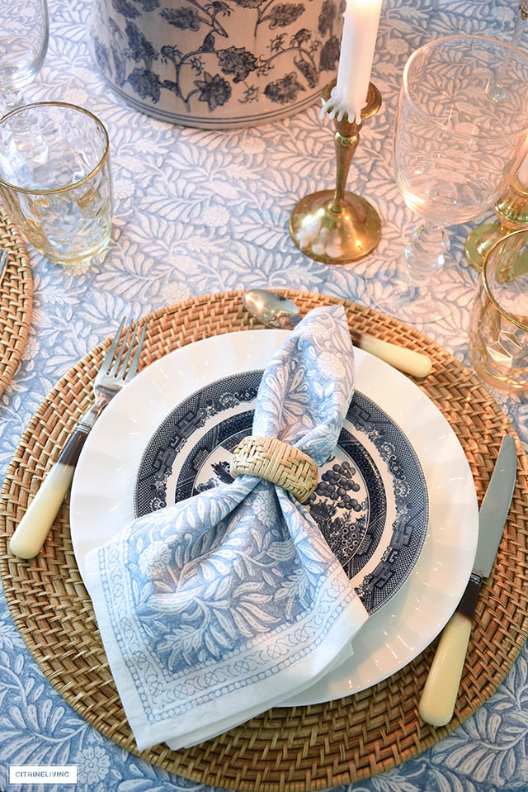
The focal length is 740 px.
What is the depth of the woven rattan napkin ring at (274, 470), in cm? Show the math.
Endpoints: (233, 451), (317, 483)
True size ~ 5.9 cm
Apparent size = sqrt((317 - 233)**2 + (483 - 451)**2) = 90 px
Distance from the camera = focal length * true size / apparent size = 740 * 5.9 / 90 = 48.5 cm
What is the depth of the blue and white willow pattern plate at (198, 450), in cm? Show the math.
Endpoints: (156, 429), (424, 542)
True size ~ 21.2 cm
Apparent size = sqrt((424 - 156)**2 + (542 - 429)**2) = 291 px
Distance from the camera = focal length * true size / apparent size = 740 * 21.2 / 291 = 53.9 cm
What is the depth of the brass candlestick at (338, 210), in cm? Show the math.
Endpoints: (370, 83), (370, 253)
True size ~ 17.2 cm
Apparent size = 253 - 83 = 170 px
Distance from the camera = focal length * true size / apparent size = 740 * 17.2 / 170 = 74.9 cm
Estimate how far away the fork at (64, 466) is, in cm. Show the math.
Endpoints: (141, 325), (21, 559)
True size ~ 20.6 cm
Apparent size = sqrt((141 - 21)**2 + (559 - 325)**2) = 263 px
Distance from the camera = focal length * true size / apparent size = 740 * 20.6 / 263 = 58.0 cm
